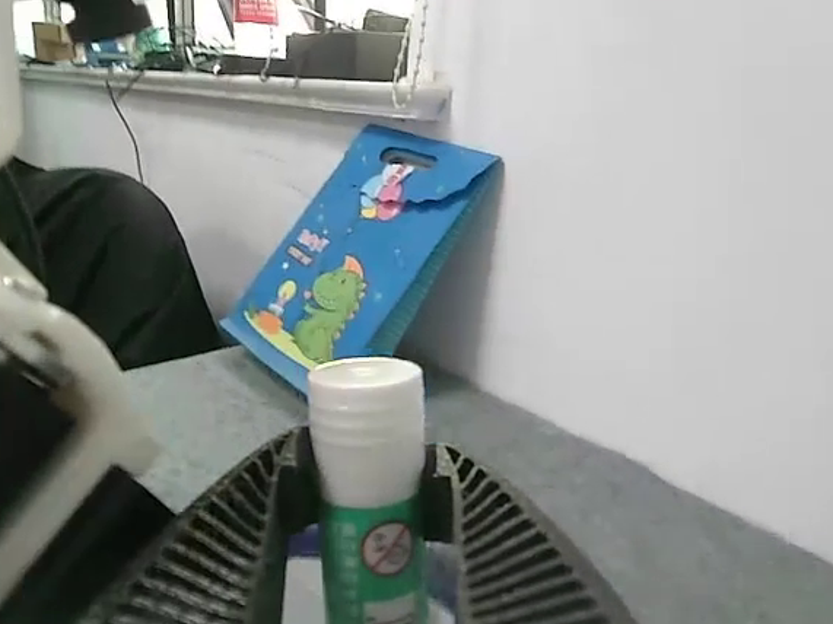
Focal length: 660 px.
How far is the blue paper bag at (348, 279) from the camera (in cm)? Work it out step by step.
True size ≈ 28.9 cm
Opposite edges: (279, 375), (449, 143)
Size in pixels = sqrt((449 - 279)^2 + (375 - 143)^2) = 288 px
Distance = focal length * true size / size in pixels = 660 * 28.9 / 288 = 66.2 cm
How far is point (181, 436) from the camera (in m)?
0.561
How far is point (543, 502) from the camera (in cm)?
45.7
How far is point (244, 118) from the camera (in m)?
1.045
